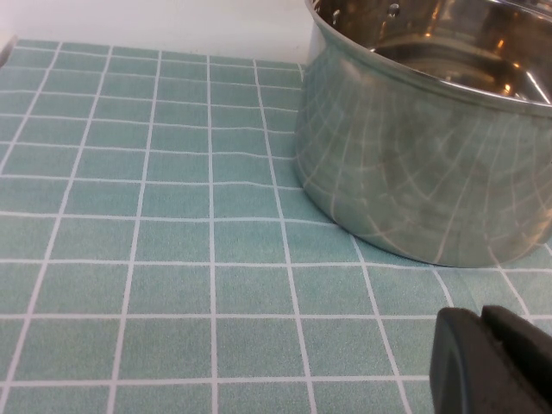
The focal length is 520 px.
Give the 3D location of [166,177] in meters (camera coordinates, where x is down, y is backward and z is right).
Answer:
(-0.028, -0.401, -0.082)

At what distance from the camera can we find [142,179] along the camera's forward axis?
1.294 feet

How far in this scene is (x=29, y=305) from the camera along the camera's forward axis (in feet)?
0.966

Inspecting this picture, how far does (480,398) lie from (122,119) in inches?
16.85

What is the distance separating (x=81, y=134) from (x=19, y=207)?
0.326 ft

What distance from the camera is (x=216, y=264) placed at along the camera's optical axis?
33.6 centimetres

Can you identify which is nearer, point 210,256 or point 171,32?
point 210,256

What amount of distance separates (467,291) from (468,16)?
9.82 inches

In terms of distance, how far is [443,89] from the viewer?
0.894ft

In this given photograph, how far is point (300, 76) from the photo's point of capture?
1.866 ft

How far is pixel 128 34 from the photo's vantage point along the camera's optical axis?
0.570m

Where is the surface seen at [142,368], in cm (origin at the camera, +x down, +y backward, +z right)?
(8.1, -27.2, -6.7)

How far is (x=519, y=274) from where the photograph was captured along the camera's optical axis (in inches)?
14.32

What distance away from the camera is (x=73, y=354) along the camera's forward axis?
0.899 ft

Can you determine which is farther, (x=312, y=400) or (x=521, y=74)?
(x=521, y=74)

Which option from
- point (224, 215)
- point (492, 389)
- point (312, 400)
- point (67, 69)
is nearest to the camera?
point (492, 389)

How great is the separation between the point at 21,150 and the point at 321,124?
23.2 centimetres
